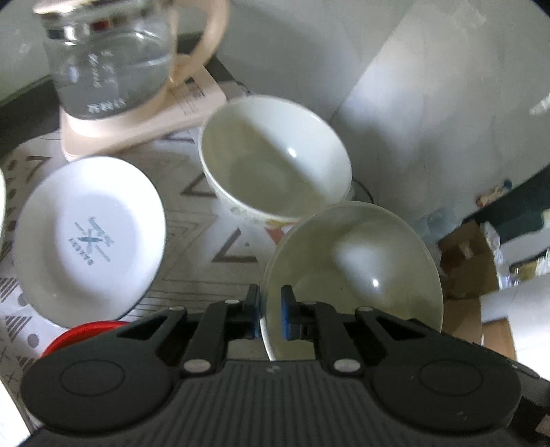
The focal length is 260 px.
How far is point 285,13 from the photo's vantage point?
0.373m

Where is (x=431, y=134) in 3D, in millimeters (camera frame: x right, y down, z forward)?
(485, -285, 628)

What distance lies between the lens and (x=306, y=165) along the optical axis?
0.942 feet

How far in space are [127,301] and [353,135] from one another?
0.915 metres

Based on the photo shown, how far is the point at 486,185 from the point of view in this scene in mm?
536

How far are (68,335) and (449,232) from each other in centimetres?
67.9

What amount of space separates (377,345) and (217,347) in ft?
0.160

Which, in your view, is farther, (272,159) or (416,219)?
(416,219)

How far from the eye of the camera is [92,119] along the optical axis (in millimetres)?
205

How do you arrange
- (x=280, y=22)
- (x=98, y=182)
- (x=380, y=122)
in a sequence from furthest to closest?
(x=380, y=122), (x=280, y=22), (x=98, y=182)

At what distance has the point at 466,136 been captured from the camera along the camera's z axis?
1.742 feet

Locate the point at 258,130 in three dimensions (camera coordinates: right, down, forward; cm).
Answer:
(-1.4, -11.2, 28.0)

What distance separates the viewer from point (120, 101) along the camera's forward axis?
203 millimetres

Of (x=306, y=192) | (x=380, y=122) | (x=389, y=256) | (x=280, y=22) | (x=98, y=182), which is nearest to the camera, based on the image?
(x=389, y=256)

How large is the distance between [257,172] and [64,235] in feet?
0.757

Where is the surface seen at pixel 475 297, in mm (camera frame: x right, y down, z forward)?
(725, 246, 672)

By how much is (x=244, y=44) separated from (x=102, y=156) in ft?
1.209

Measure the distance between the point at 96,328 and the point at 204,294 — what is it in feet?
0.371

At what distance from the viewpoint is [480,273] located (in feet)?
2.432

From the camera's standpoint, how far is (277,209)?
11.20 inches

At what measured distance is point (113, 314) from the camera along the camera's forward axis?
0.193 m

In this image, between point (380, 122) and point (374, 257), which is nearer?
point (374, 257)

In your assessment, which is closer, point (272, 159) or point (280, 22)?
point (272, 159)
